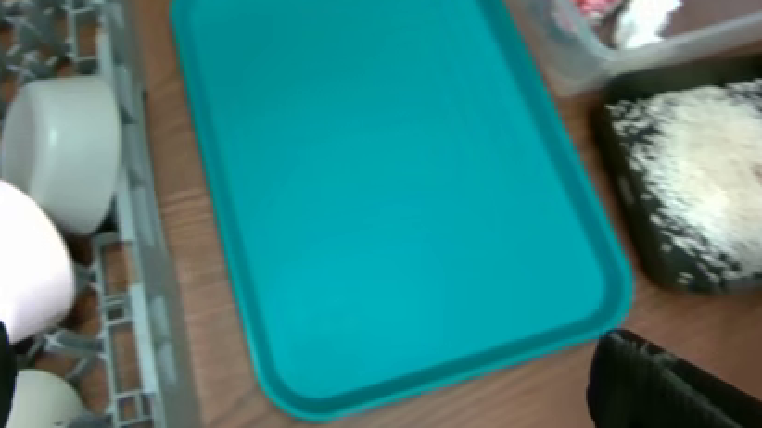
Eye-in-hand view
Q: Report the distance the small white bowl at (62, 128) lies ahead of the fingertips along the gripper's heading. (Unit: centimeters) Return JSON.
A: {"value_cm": 28.4}
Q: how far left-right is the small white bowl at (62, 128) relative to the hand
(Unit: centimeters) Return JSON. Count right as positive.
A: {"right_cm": -15.7}
